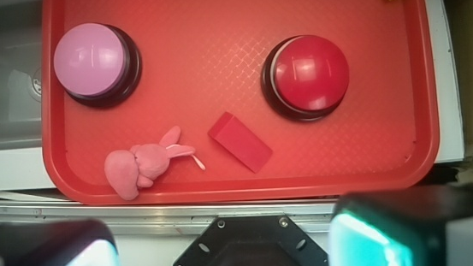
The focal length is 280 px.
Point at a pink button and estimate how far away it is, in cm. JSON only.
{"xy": [90, 65], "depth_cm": 26.7}
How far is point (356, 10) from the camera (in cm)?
31.1
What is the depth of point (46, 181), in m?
0.292
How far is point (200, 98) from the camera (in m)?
0.299
